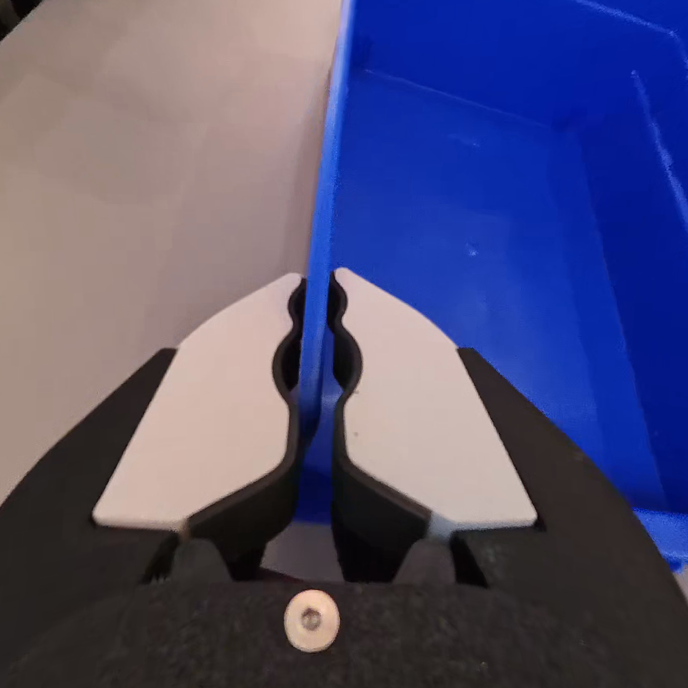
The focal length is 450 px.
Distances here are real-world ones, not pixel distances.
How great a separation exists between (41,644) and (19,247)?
188mm

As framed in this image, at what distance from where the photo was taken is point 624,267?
0.266 metres

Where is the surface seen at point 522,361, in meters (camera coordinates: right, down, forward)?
(0.090, 0.008, 0.236)

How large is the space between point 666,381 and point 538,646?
0.745 feet

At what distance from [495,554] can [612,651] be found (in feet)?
0.047

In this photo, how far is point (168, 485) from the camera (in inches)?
2.67

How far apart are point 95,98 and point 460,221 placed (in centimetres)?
21.3

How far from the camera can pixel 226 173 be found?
229 millimetres

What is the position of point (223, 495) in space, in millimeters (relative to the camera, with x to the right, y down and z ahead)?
(-18, 22, 67)

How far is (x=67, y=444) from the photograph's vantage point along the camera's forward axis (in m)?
0.073

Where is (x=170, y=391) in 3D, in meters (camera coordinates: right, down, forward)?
(-0.033, 0.008, 0.083)

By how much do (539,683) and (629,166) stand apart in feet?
1.007

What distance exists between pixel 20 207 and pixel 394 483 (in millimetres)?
211

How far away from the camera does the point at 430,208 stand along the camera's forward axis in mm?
259

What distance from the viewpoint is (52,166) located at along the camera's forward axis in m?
0.200

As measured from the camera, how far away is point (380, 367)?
0.091 metres

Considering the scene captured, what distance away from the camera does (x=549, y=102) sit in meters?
0.305

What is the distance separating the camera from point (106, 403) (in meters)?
0.080
